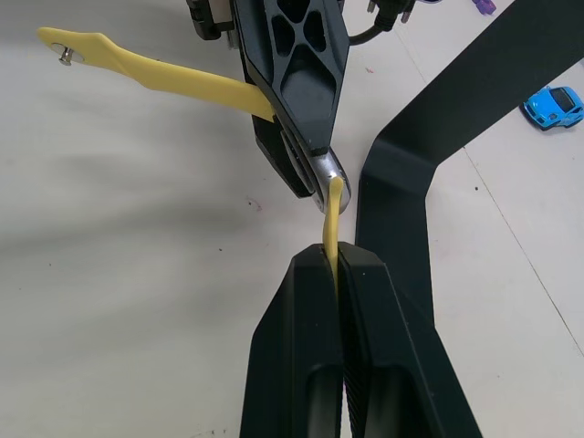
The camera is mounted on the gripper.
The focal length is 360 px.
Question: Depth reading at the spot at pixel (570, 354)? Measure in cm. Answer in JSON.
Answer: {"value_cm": 25.1}

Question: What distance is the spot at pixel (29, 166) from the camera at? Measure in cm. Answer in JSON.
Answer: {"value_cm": 15.7}

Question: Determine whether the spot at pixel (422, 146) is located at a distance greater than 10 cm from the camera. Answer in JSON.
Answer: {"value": true}

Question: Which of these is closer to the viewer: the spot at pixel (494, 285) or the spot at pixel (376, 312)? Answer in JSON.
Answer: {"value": "spot at pixel (376, 312)"}

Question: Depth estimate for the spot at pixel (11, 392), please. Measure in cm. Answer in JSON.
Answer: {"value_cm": 12.3}

